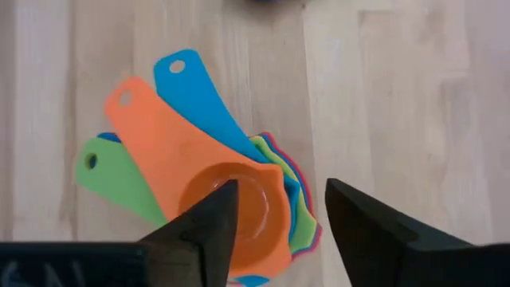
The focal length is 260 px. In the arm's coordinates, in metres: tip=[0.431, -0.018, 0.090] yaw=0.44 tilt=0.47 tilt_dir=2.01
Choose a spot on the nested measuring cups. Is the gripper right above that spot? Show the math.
Nested measuring cups: at (256, 209)
Going straight down, the gripper lands at: (276, 185)
Error right in the picture ≈ -0.010 m
Error up in the picture ≈ -0.013 m
Picture right, in the arm's axes = (cos(yaw), sin(yaw)) = (cos(0.44), sin(0.44)) = (0.905, 0.426)
Picture up, in the arm's axes = (-sin(yaw), cos(yaw)) = (-0.426, 0.905)
Move = error right × picture right + error up × picture up = -0.010 × (0.905, 0.426) + (-0.013) × (-0.426, 0.905) = (-0.004, -0.016) m
Goal = tip + move = (0.431, -0.018) + (-0.004, -0.016) = (0.427, -0.034) m
Length of the move = √((-0.004)² + (-0.016)²) = 0.016 m
Lined up (within 0.02 m)? 0.016 < 0.02, so yes
